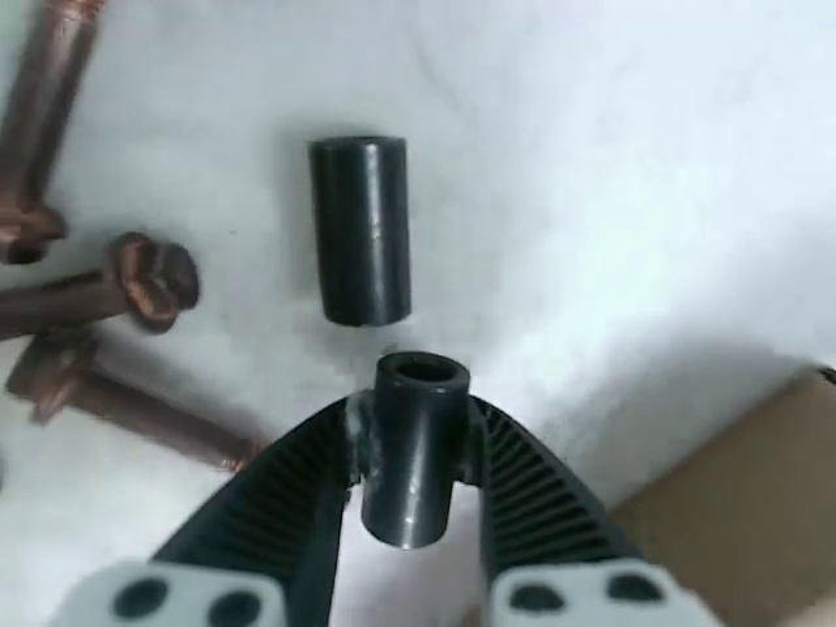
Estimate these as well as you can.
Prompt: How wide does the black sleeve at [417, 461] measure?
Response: 2.2 centimetres

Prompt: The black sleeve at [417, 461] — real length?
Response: 4.0 centimetres

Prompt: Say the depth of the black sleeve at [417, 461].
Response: 11.4 centimetres

